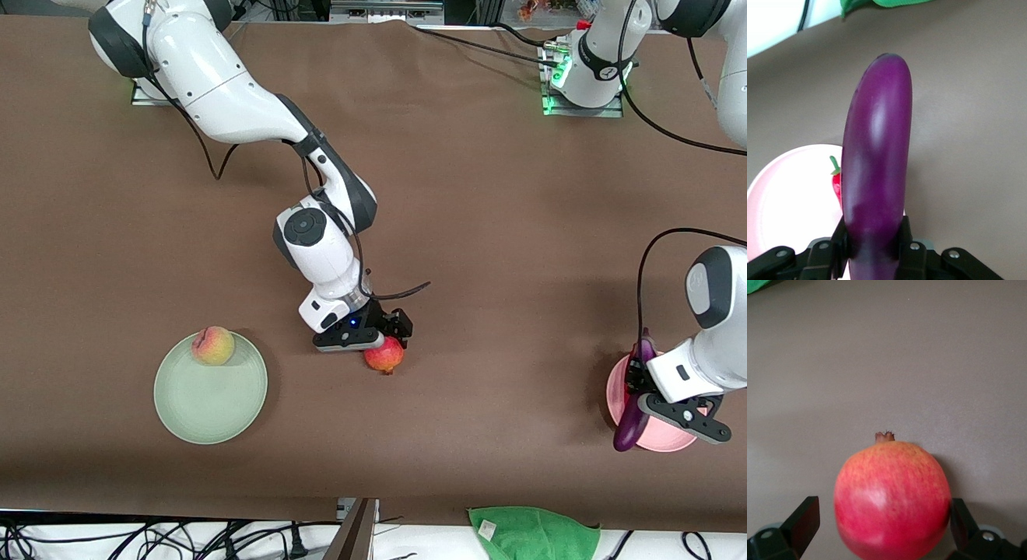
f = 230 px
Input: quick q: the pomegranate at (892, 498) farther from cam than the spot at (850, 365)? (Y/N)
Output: N.
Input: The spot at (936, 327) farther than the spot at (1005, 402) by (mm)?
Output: Roughly 44 mm.
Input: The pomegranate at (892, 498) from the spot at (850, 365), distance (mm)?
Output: Roughly 171 mm.
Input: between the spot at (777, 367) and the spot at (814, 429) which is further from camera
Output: The spot at (777, 367).
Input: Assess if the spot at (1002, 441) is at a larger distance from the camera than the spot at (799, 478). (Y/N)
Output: N.
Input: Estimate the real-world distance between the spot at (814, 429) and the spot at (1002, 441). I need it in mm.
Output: Roughly 187 mm.
